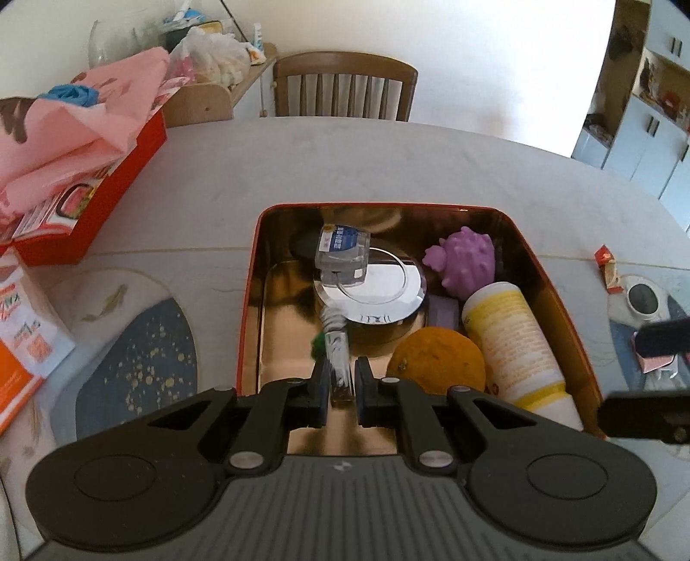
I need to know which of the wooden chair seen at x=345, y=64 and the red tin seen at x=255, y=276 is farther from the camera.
Looks like the wooden chair.

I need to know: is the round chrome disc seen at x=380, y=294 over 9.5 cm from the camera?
Yes

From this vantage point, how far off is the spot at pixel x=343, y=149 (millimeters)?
The camera is 394 mm from the spot at pixel x=343, y=149.

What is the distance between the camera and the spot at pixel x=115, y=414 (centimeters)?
It's 16.4 cm away.

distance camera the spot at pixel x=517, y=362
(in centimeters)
15.5 cm, roughly.

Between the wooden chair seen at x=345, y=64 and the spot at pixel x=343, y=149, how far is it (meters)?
0.684 m or so.

